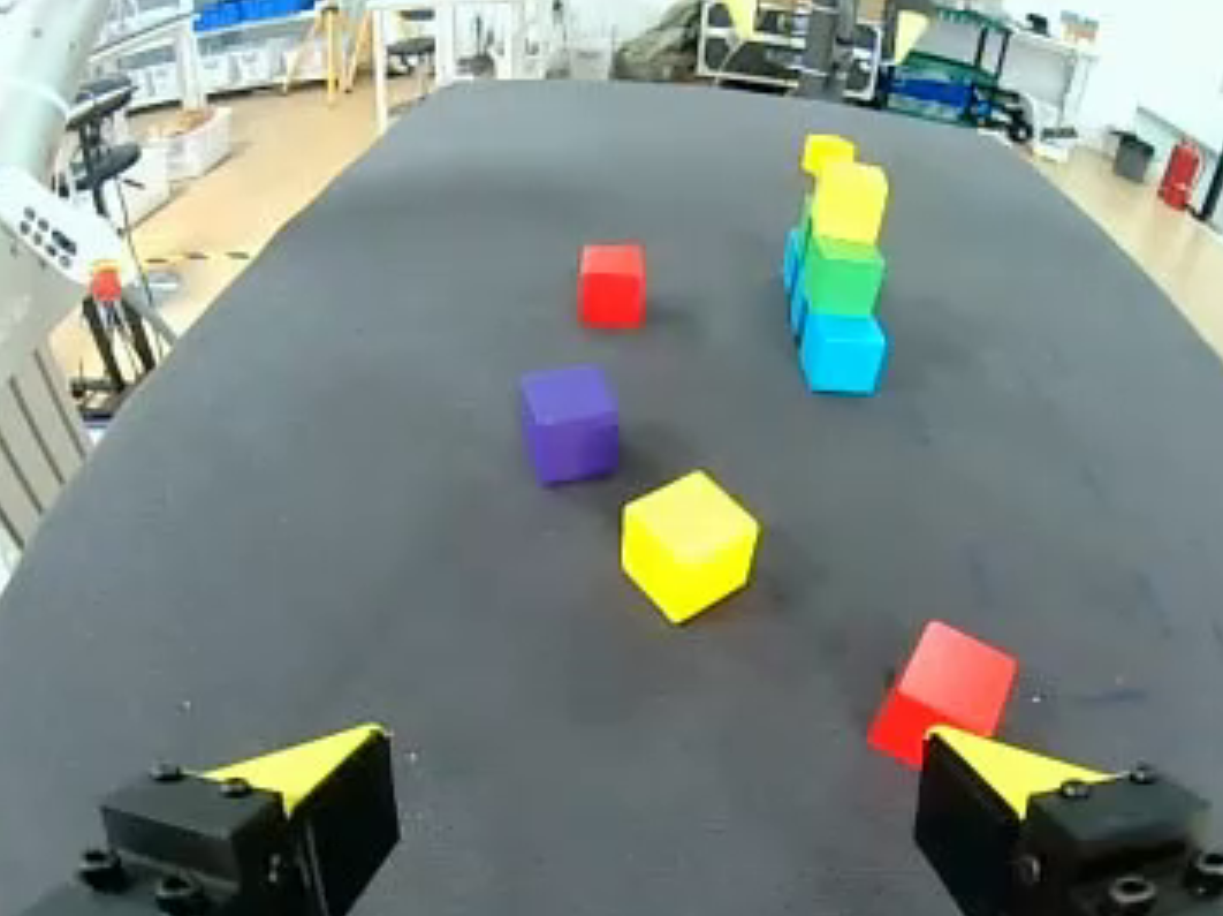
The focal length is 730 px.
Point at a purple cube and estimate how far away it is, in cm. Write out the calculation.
Position in the image: (571, 423)
Endpoints: (570, 368), (570, 478)
Span in the image = 478 - 368 = 110 px
True span ~ 4.1 cm
Distance from the camera = focal length * true span / span in the image = 730 * 4.1 / 110 = 27.2 cm
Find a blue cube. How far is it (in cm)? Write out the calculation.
Position in the image: (841, 350)
Endpoints: (799, 352), (886, 352)
Span in the image = 886 - 799 = 87 px
True span ~ 3.9 cm
Distance from the camera = focal length * true span / span in the image = 730 * 3.9 / 87 = 32.7 cm
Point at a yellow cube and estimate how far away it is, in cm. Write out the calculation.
Position in the image: (685, 534)
Endpoints: (640, 589), (731, 498)
Span in the image = sqrt((731 - 640)**2 + (589 - 498)**2) = 129 px
True span ~ 4.0 cm
Distance from the camera = focal length * true span / span in the image = 730 * 4.0 / 129 = 22.6 cm
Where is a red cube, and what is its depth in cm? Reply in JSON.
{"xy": [955, 682], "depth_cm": 18.5}
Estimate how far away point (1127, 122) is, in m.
3.825
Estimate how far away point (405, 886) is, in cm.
15.8
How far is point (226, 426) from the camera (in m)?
0.278
